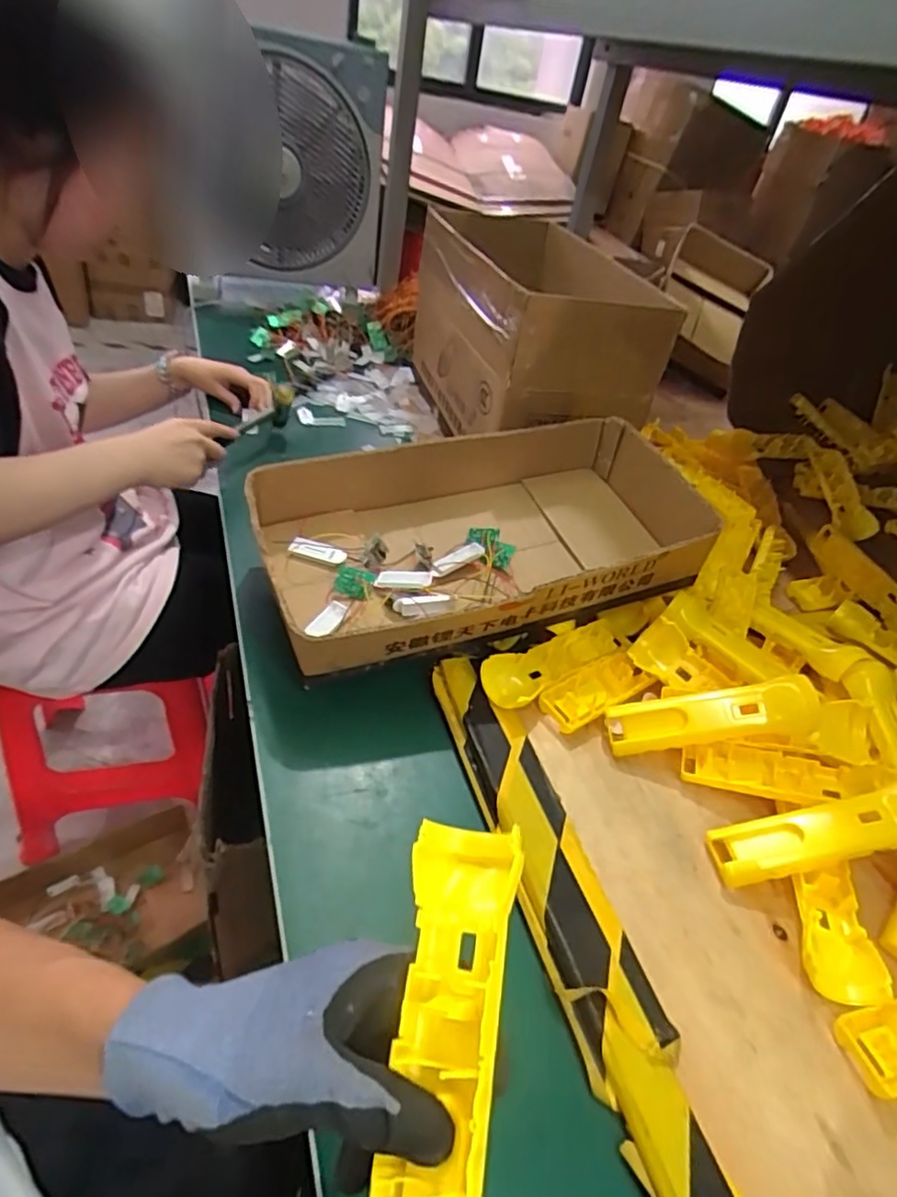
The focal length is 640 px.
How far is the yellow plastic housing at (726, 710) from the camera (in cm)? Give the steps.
Opposite edges: (607, 738), (821, 703)
Real size: about 17.8 cm
Size in pixels = sqrt((821 - 607)^2 + (738 - 703)^2) = 217 px
Distance = focal length * real size / size in pixels = 640 * 17.8 / 217 = 52.5 cm
